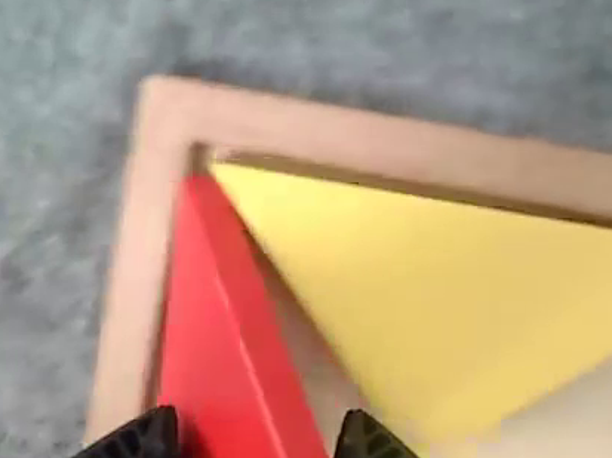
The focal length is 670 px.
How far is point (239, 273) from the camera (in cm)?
12.2
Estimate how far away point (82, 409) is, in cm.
14.9
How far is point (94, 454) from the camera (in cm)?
10.8
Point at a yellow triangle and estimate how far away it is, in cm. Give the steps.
Pixel: (458, 310)
Edges: (416, 438), (457, 204)
Apparent size = sqrt((457 - 416)^2 + (438 - 204)^2) = 238 px
True size: about 4.4 cm
Depth = focal length * true size / apparent size = 670 * 4.4 / 238 = 12.4 cm
